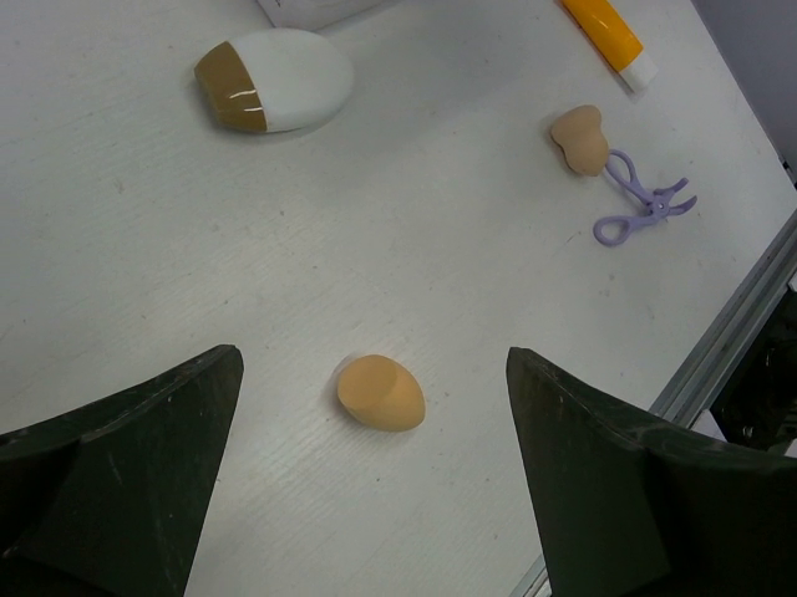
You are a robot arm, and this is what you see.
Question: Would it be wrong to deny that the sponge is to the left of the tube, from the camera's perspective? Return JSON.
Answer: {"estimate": "yes"}

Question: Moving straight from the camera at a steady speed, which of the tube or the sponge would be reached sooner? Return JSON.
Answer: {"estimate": "the sponge"}

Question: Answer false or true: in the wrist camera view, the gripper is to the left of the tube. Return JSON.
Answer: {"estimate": "true"}

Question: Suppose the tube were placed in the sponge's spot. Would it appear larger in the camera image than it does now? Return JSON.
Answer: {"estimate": "yes"}

